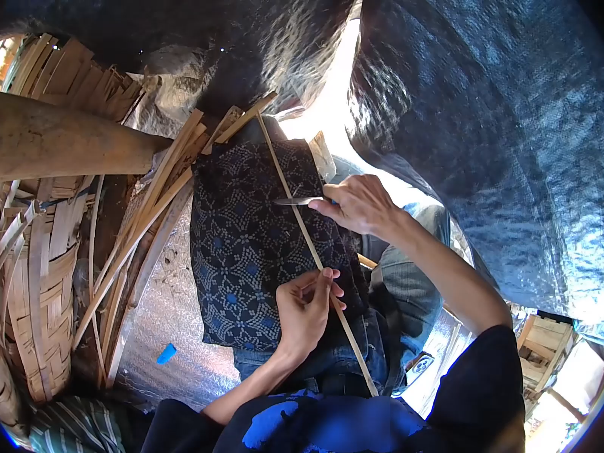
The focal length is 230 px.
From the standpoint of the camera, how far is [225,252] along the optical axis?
30.9cm

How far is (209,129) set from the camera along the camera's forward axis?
0.38 m

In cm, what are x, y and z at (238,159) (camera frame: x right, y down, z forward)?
(-9.3, -9.9, 32.5)

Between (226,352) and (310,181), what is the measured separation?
415 millimetres

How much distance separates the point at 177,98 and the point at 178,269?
14.87 inches

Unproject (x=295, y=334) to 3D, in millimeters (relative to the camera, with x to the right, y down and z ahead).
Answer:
(-7, 130, 257)

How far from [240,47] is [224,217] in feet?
0.75

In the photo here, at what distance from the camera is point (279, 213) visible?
0.33 meters

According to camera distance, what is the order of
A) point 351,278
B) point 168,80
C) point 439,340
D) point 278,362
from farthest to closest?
1. point 439,340
2. point 168,80
3. point 351,278
4. point 278,362

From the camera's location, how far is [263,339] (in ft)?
1.01

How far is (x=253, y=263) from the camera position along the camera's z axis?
305 millimetres

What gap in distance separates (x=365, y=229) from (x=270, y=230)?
0.14 meters

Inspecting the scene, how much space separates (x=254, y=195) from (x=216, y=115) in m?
0.19

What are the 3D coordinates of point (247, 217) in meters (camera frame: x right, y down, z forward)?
(-0.074, -0.013, 0.307)

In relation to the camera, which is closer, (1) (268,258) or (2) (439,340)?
(1) (268,258)

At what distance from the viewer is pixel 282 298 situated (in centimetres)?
28.2

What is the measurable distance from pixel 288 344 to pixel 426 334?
28.6 cm

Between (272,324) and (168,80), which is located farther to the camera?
(168,80)

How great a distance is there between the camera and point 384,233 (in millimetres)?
324

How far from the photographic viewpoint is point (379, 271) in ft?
1.45

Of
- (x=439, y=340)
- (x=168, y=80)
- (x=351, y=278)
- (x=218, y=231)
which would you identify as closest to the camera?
(x=218, y=231)

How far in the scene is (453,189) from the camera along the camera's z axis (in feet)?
1.01

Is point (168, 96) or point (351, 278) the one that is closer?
point (351, 278)
